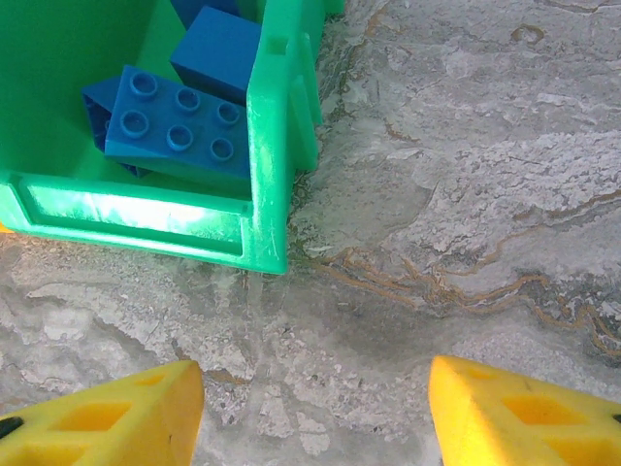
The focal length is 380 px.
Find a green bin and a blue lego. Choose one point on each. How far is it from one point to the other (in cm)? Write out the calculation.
Green bin: at (61, 191), depth ≈ 14.1 cm
Blue lego: at (171, 128), depth ≈ 13.9 cm
Difference across the image ≈ 4.8 cm
Depth difference = 14.1 - 13.9 = 0.2 cm
Total distance = sqrt(difference across the image^2 + depth difference^2) = sqrt(4.8^2 + 0.2^2) = 4.8 cm
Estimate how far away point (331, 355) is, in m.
0.157
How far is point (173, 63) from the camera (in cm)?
16.2
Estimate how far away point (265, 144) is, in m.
0.110
